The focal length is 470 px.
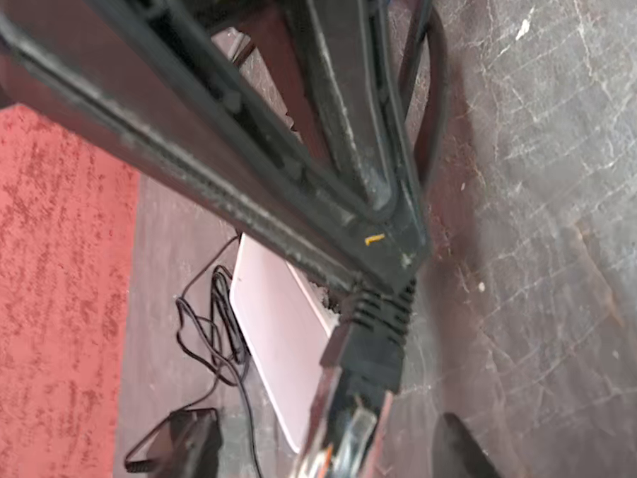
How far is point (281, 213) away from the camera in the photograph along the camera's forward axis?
0.081m

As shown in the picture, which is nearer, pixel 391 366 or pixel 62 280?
pixel 391 366

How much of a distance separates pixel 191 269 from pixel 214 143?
0.368 meters

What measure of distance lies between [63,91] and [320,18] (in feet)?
0.157

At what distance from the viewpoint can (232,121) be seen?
0.228 feet

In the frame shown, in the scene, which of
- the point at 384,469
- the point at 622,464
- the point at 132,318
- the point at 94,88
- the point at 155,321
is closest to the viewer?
the point at 94,88

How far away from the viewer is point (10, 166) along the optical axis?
55.4cm

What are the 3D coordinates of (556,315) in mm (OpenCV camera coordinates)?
(78, 22, 161)

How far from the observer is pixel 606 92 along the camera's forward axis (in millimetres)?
151

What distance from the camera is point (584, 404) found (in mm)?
152

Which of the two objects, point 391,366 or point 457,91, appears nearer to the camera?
point 391,366

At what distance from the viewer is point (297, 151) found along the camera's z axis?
0.076 metres

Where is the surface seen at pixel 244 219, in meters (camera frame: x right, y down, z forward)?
(-0.014, -0.004, 0.089)

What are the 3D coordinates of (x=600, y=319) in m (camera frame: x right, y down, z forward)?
(0.086, 0.022, 0.150)

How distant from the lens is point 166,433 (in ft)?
1.085

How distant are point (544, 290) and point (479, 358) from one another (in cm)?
3.5

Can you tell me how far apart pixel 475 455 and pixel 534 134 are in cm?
12.2

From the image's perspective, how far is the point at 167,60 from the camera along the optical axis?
0.203 ft

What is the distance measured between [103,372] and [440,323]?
0.490m

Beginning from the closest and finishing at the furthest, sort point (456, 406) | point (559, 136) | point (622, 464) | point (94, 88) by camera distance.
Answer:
point (94, 88) < point (622, 464) < point (559, 136) < point (456, 406)

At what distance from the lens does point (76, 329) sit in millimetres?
565

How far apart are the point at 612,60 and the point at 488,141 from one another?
0.050 m
